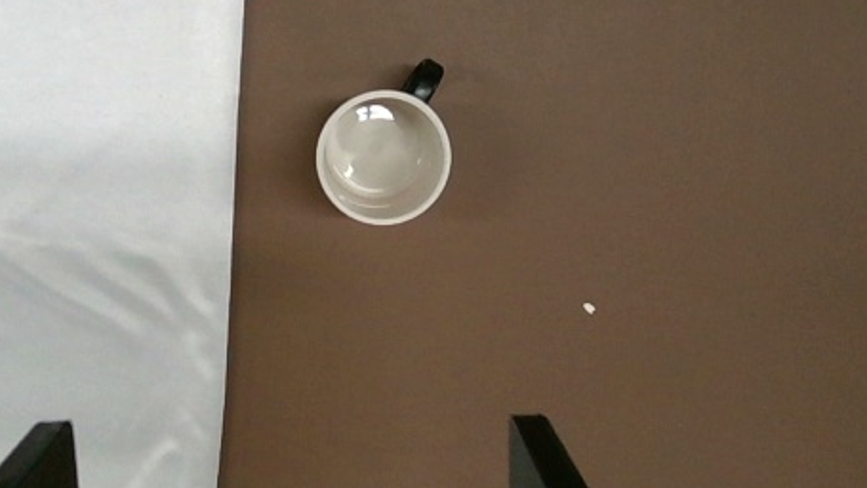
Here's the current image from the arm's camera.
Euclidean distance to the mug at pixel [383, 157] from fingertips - 45 centimetres
